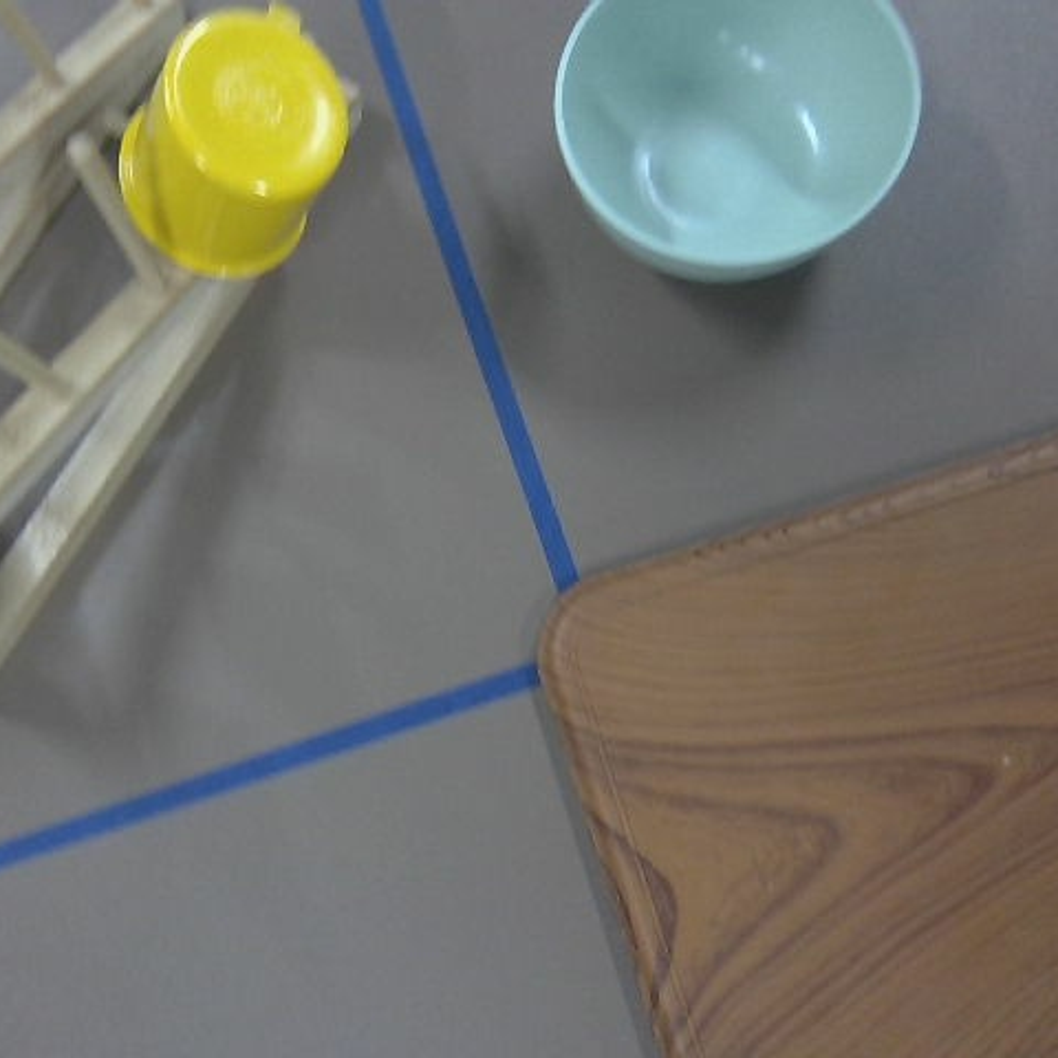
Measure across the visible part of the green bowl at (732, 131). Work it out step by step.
Actual size ≈ 12.9 cm
Edge pixels: (558, 139), (913, 139)
Apparent size = 913 - 558 = 355 px
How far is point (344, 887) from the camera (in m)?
0.402
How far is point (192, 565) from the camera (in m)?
0.435
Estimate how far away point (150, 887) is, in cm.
41.1
